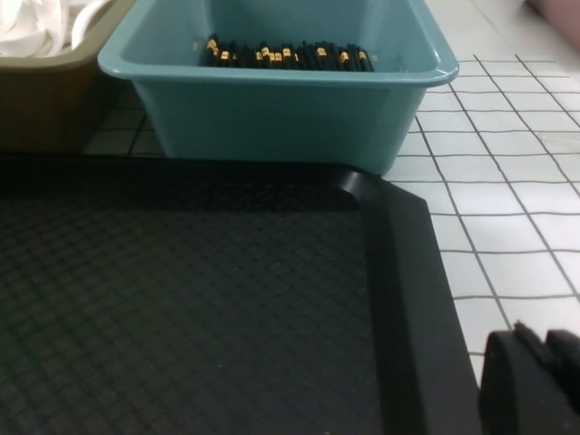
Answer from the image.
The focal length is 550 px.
How far does pixel 197,102 lie from the point of view of this shot?
a: 66 millimetres
b: 117 millimetres
c: 367 millimetres
d: 207 millimetres

c

Work out how far pixel 472,281 is from the camera's viewpoint.
a: 324 millimetres
b: 1008 millimetres
c: 571 millimetres
d: 184 millimetres

a

Work out whether pixel 501,60 or pixel 94,238 is the more distant one.
a: pixel 501,60
b: pixel 94,238

a

Depth to pixel 507,27, please.
a: 1297 millimetres
b: 688 millimetres

b

Tell me whether pixel 231,381 is closer to the camera than pixel 45,97.
a: No
b: Yes

b

How far do you reckon pixel 501,60 is from pixel 94,238?
a: 239 millimetres
b: 939 millimetres
c: 1862 millimetres
d: 473 millimetres

d

Estimate the true distance between pixel 507,27 and pixel 472,281.
a: 291 millimetres
b: 490 millimetres
c: 823 millimetres

b

